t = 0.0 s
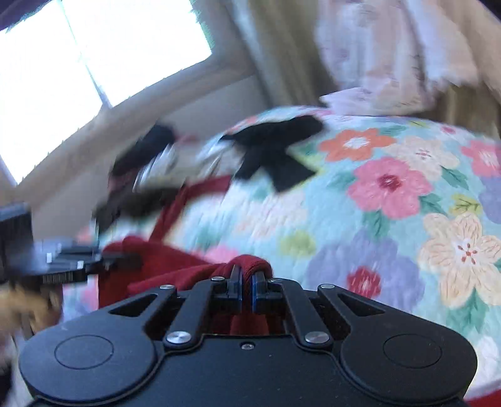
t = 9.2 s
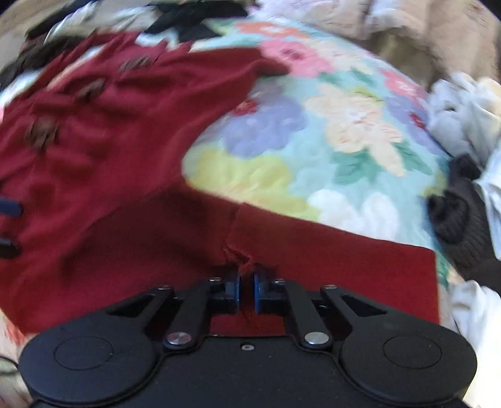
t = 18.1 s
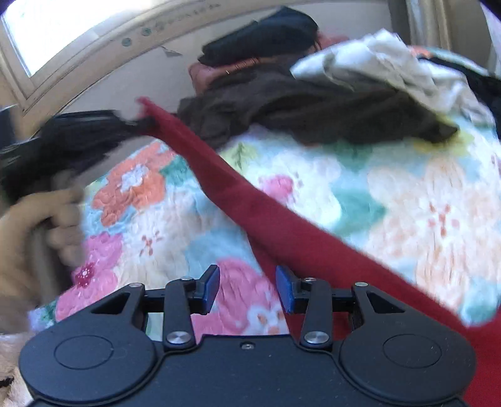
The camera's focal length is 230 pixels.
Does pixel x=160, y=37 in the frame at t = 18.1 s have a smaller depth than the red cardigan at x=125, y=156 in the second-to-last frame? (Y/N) N
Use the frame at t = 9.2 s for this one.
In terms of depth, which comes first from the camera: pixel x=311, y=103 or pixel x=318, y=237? pixel x=318, y=237
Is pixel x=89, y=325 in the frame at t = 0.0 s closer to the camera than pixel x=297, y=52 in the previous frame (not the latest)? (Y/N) Y
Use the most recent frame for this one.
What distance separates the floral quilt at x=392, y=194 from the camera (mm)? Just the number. 197
